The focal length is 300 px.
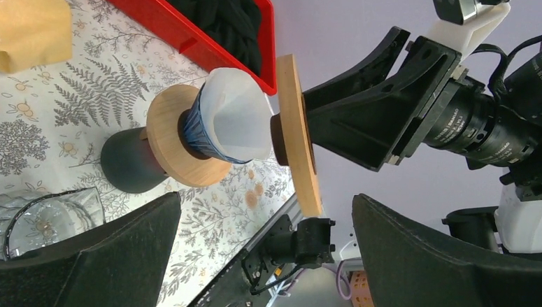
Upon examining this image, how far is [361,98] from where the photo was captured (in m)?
0.225

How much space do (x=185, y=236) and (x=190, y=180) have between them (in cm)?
19.0

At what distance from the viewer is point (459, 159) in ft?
2.352

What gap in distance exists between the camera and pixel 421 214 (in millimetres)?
791

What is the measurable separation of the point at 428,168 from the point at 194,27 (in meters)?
0.632

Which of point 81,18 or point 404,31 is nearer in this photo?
point 404,31

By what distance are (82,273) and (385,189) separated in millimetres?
829

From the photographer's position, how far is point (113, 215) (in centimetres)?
38.3

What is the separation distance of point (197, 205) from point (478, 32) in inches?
17.10

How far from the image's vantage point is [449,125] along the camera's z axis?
0.784ft

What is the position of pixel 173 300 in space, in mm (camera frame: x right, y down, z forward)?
(-140, 209, 421)

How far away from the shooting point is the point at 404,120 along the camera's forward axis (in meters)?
0.222

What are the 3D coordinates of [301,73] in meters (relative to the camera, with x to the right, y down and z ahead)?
(0.083, -0.217, 0.818)

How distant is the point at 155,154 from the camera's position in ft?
0.982

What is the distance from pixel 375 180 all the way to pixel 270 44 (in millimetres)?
454

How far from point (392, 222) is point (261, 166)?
1.956 feet

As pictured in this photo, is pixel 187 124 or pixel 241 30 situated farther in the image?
pixel 241 30

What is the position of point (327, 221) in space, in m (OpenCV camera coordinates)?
(0.106, 0.127, 0.559)

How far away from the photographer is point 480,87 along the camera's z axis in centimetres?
24.3

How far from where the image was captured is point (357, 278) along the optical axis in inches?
29.96

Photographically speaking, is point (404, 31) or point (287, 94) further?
point (404, 31)

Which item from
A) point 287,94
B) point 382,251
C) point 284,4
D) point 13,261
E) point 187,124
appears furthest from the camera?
point 284,4

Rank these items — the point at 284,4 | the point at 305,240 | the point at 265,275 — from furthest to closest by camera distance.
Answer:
the point at 284,4 > the point at 265,275 > the point at 305,240
